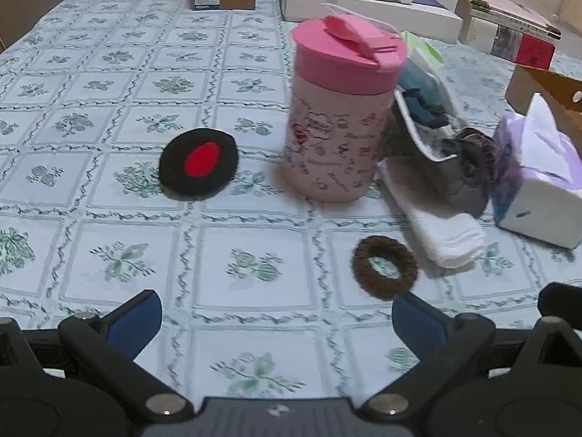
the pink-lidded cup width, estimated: 7.7 cm
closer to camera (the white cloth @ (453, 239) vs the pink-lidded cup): The pink-lidded cup
